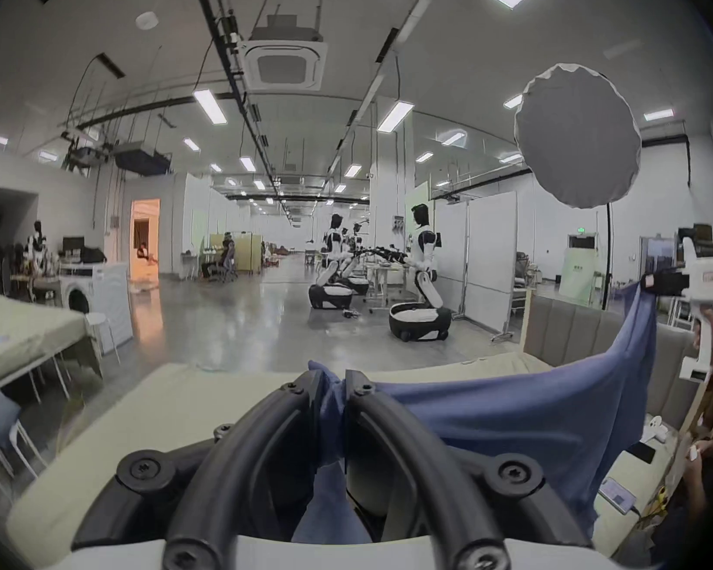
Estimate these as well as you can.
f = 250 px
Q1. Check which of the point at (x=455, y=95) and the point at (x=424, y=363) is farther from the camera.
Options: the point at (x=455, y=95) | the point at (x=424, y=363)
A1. the point at (x=455, y=95)

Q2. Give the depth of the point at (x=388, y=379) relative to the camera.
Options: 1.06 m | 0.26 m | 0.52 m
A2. 1.06 m

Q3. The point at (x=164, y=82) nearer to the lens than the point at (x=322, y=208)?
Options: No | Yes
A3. Yes

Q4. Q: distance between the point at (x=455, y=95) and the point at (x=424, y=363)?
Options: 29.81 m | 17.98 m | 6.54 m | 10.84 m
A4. 6.54 m

